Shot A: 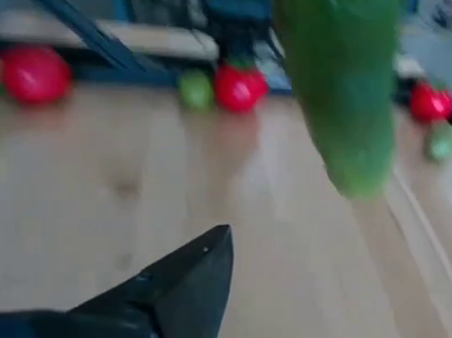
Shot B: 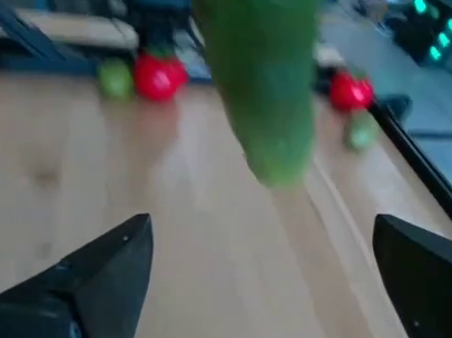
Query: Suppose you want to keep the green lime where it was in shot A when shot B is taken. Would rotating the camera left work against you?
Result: No.
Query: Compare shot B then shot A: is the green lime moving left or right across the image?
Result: Right.
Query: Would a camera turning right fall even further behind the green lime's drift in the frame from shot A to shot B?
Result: Yes.
